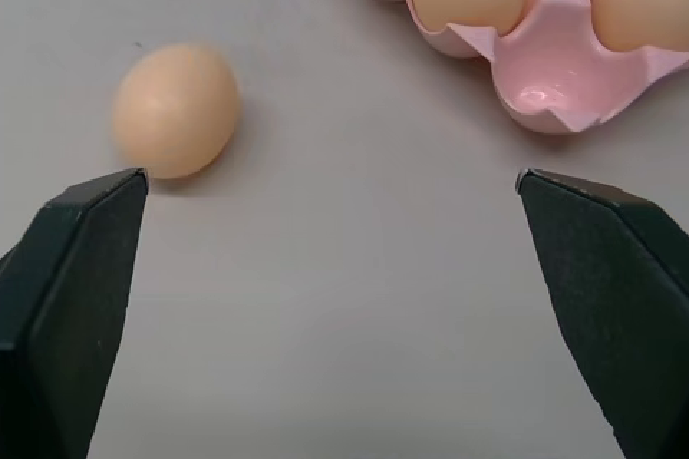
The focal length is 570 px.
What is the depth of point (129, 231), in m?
0.092
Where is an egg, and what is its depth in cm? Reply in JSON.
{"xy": [177, 109], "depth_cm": 17.1}
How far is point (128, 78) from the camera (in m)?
0.183
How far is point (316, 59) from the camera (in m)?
0.226
